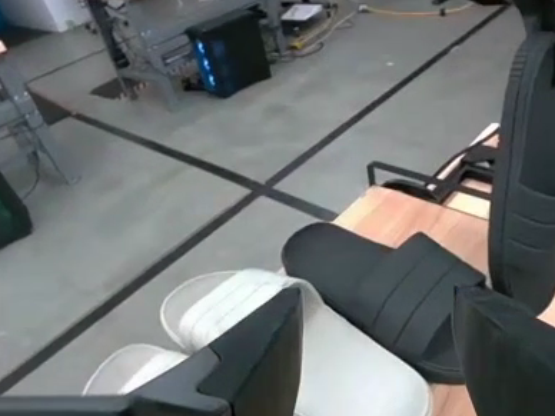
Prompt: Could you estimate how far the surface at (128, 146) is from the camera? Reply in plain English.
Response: The estimated depth of the surface at (128, 146) from the camera is 3206 mm.

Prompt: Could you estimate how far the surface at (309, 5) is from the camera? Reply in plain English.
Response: The estimated depth of the surface at (309, 5) from the camera is 4374 mm.

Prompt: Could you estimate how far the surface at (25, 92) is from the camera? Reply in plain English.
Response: The estimated depth of the surface at (25, 92) from the camera is 2673 mm.

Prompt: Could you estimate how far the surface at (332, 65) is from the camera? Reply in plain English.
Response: The estimated depth of the surface at (332, 65) from the camera is 3569 mm.

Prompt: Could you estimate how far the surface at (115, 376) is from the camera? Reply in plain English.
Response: The estimated depth of the surface at (115, 376) from the camera is 390 mm.

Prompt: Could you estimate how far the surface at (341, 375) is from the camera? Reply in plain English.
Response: The estimated depth of the surface at (341, 375) from the camera is 337 mm.

